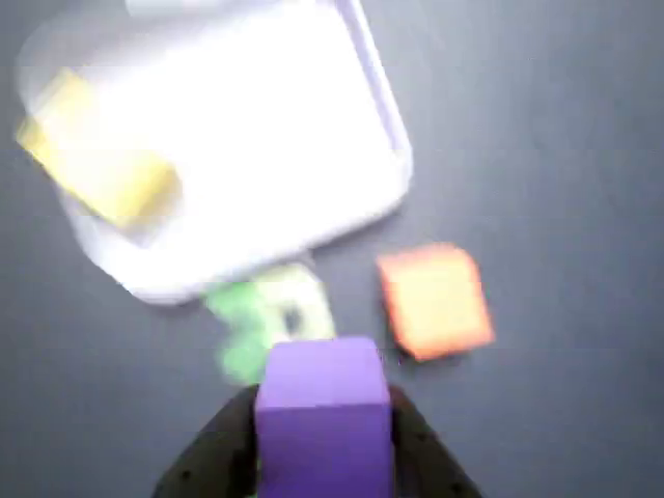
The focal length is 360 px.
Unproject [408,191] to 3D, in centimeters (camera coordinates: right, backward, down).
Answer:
(2.8, -13.1, -2.3)

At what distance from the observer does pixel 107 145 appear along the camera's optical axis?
107mm

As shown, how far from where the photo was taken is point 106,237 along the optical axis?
0.131m

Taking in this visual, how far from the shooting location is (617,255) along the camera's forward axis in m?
0.134

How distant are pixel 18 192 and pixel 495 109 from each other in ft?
0.574

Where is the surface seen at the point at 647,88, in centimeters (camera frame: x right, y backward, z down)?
(11.4, -12.7, -5.9)

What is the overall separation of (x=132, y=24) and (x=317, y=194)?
0.085 metres

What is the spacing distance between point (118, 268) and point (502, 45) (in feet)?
0.514

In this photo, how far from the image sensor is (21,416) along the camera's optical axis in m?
0.145

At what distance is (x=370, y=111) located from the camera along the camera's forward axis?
12.6 cm

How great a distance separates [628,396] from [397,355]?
0.302 feet

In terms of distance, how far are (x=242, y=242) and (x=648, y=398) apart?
6.69 inches

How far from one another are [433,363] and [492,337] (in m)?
0.025

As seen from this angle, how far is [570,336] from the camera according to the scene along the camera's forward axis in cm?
13.8

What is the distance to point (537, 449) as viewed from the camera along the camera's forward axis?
14.4cm

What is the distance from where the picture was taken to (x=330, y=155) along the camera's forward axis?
127 millimetres

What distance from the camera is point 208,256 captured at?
5.14 inches

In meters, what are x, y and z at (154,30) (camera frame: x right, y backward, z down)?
(-0.060, -0.122, -0.076)
